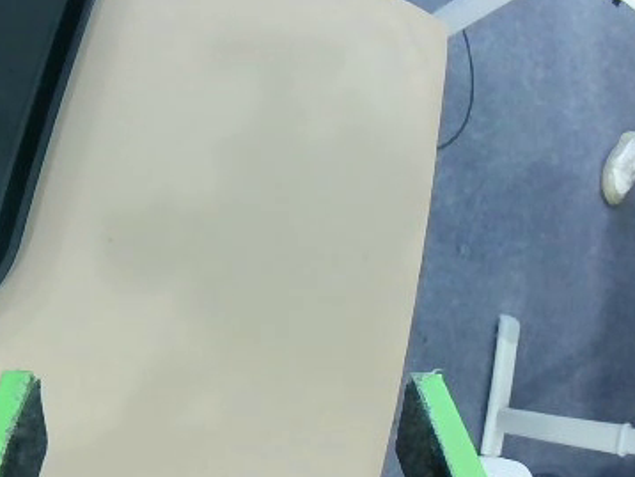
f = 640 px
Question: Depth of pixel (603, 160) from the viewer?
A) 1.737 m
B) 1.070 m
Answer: A) 1.737 m

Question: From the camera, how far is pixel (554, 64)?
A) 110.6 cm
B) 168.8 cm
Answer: B) 168.8 cm

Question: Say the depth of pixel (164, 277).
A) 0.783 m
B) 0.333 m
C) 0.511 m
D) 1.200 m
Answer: B) 0.333 m

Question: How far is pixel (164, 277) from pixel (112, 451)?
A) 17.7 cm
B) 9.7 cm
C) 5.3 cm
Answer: B) 9.7 cm

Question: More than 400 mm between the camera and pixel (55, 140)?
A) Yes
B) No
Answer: B) No

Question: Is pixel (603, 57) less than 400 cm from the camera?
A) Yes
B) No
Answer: A) Yes

